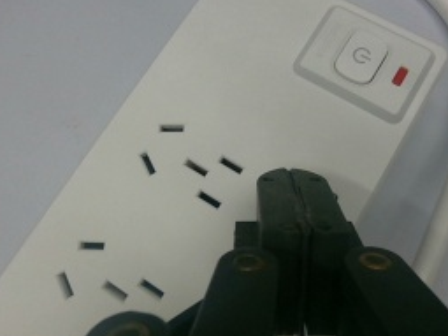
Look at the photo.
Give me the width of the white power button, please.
Around 0.5in
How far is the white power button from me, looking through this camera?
Around 4.8in
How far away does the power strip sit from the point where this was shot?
Around 4.9in
